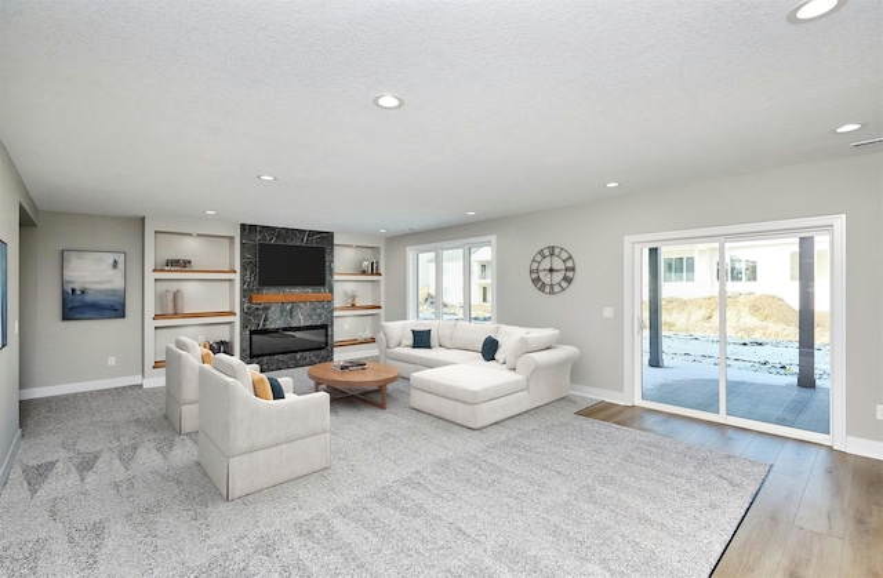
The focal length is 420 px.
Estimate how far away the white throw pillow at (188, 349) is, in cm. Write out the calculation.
Edge pixels: (174, 341), (202, 361)
Real size ≈ 37.7 cm
Size in pixels = √((202 − 174)² + (361 − 341)²) = 34 px
Distance = focal length × real size ÷ size in pixels = 420 × 37.7 ÷ 34 = 465.7 cm
